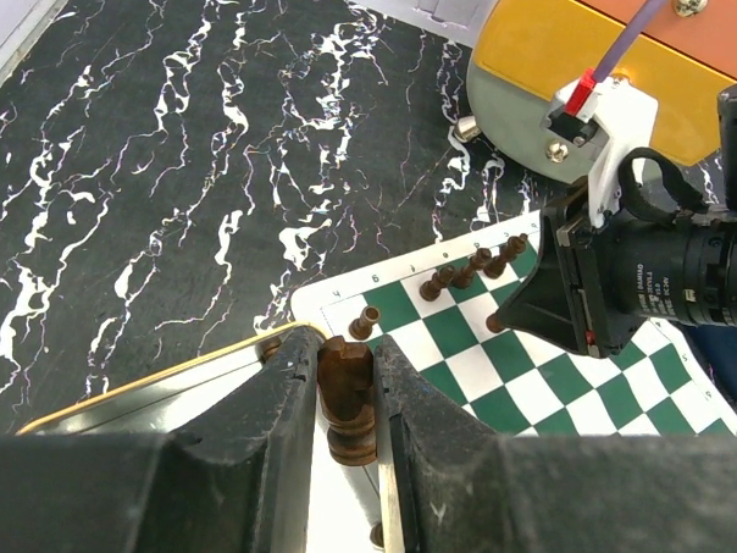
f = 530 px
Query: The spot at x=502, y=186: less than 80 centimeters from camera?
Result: yes
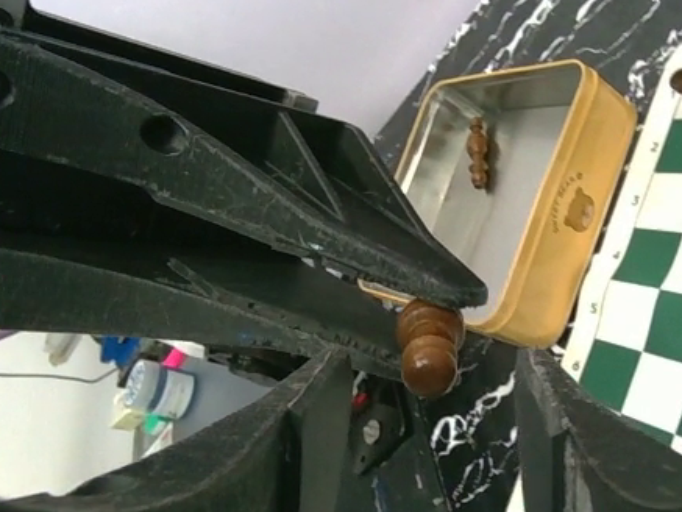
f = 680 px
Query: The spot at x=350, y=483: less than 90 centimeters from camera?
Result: yes
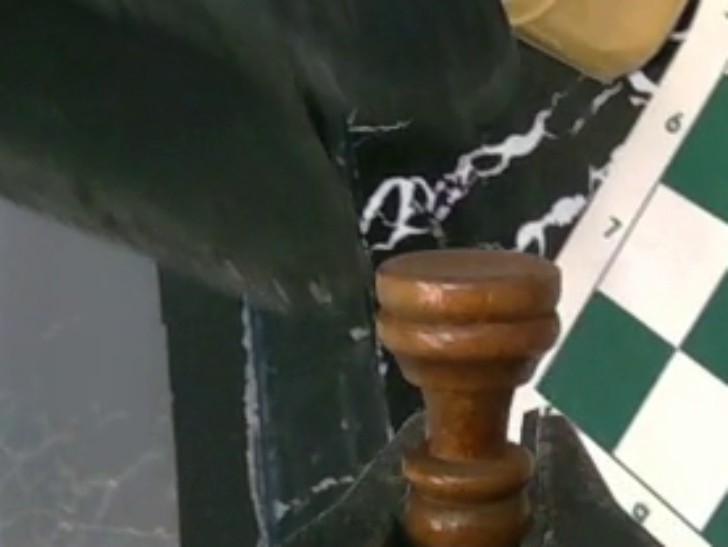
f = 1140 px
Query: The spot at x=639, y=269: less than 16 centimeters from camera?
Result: no
